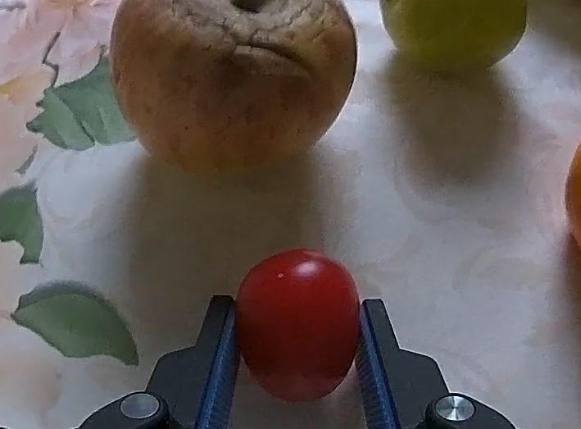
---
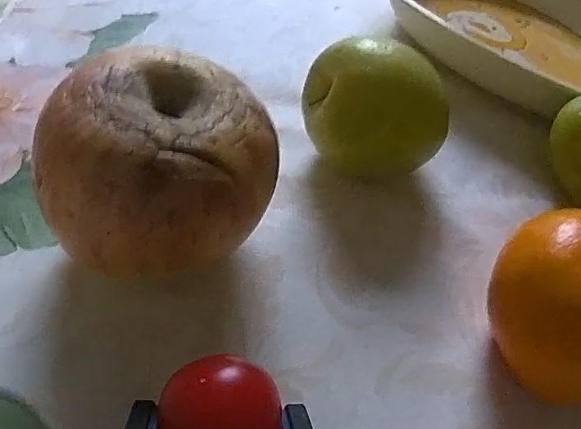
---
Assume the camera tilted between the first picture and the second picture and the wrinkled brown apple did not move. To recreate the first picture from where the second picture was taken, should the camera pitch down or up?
down
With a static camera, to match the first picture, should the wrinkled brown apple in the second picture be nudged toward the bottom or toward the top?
toward the top
